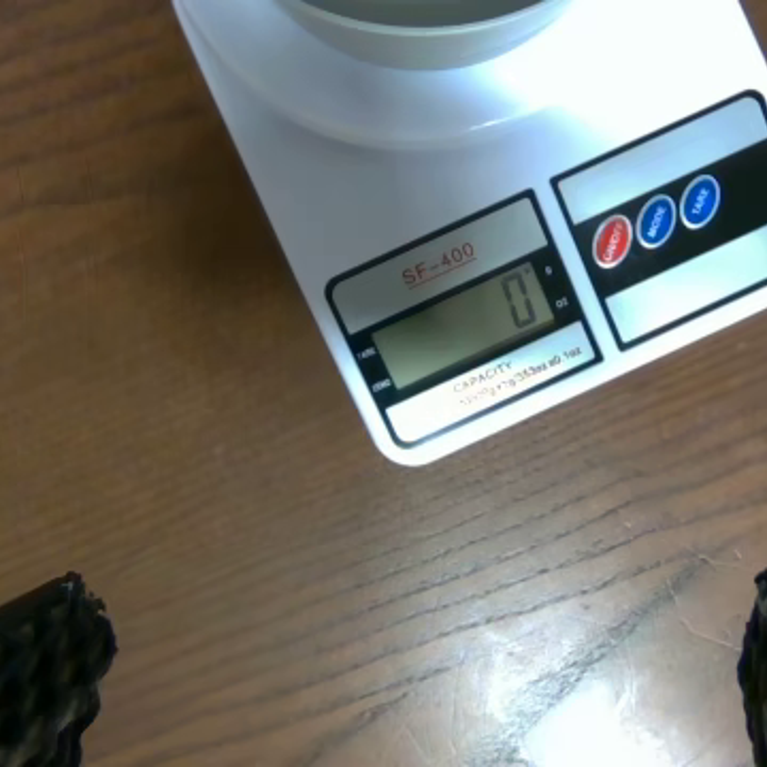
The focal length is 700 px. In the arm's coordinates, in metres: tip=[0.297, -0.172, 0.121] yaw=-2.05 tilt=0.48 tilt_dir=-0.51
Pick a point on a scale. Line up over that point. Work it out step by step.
Scale: pixel (542, 205)
Going straight down, the gripper lands at: (422, 496)
Error right in the image ≈ 0.034 m
Error up in the image ≈ 0.089 m
Image right, in the arm's axes = (cos(yaw), sin(yaw)) = (cos(-2.05), sin(-2.05)) = (-0.461, -0.887)
Image up, in the arm's axes = (-sin(yaw), cos(yaw)) = (0.887, -0.461)
Move = error right × image right + error up × image up = 0.034 × (-0.461, -0.887) + 0.089 × (0.887, -0.461) = (0.063, -0.071) m
Goal = tip + move = (0.297, -0.172) + (0.063, -0.071) = (0.360, -0.243) m
Length of the move = √(0.063² + (-0.071)²) = 0.095 m
Lined up already (within 0.02 m)? 0.095 ≥ 0.02, so no
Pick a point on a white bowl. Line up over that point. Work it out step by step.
White bowl: pixel (399, 33)
Going straight down, the gripper lands at: (422, 496)
Error right in the image ≈ -0.006 m
Error up in the image ≈ 0.105 m
Image right, in the arm's axes = (cos(yaw), sin(yaw)) = (cos(-2.05), sin(-2.05)) = (-0.461, -0.887)
Image up, in the arm's axes = (-sin(yaw), cos(yaw)) = (0.887, -0.461)
Move = error right × image right + error up × image up = -0.006 × (-0.461, -0.887) + 0.105 × (0.887, -0.461) = (0.096, -0.043) m
Goal = tip + move = (0.297, -0.172) + (0.096, -0.043) = (0.393, -0.215) m
Length of the move = √(0.096² + (-0.043)²) = 0.105 m
Lined up already (within 0.02 m)? 0.105 ≥ 0.02, so no
